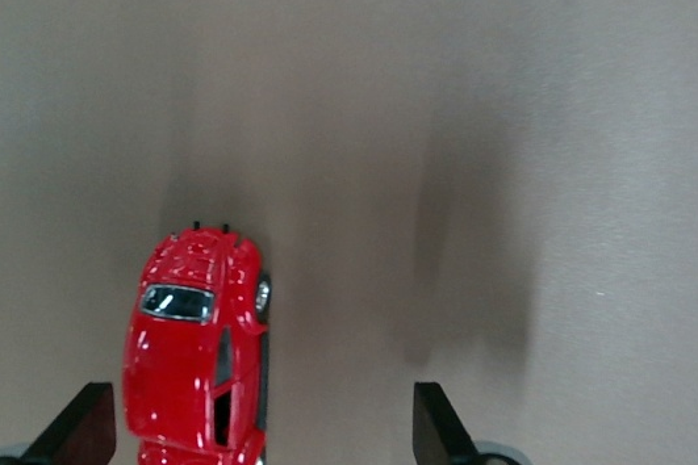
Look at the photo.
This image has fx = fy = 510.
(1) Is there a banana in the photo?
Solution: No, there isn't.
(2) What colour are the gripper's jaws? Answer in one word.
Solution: Black
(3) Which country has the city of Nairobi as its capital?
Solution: Nairobi is the capital of Kenya.
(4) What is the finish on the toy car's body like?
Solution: The toy car's body has a smooth, glossy finish with bright reflections.
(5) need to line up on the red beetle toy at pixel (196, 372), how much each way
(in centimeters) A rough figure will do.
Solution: Left 2 cm; up 1 cm
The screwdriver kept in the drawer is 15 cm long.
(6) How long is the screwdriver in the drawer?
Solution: 15 cm
